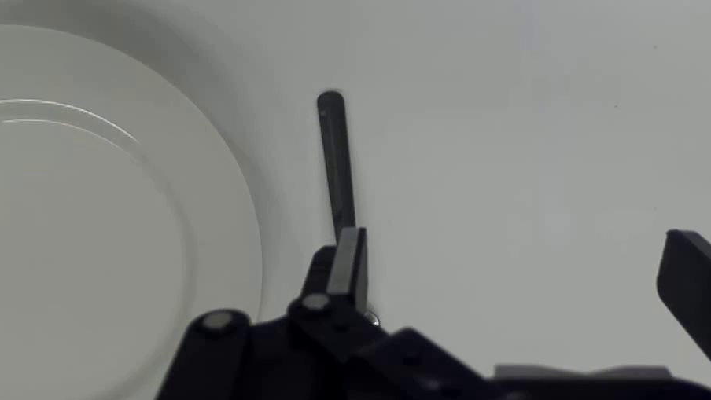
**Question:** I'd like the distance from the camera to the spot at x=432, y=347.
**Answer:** Approximately 94 millimetres.

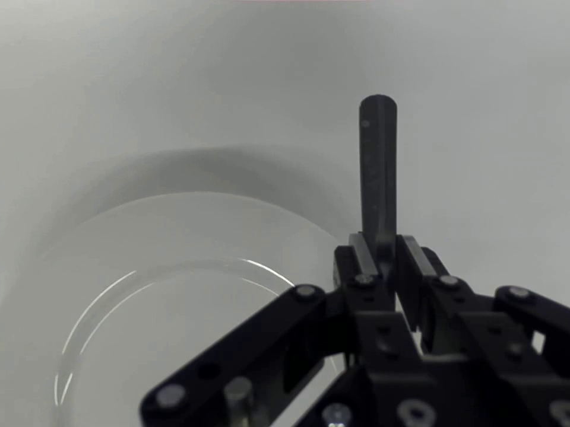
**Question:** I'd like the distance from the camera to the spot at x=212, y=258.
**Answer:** Approximately 244 millimetres.

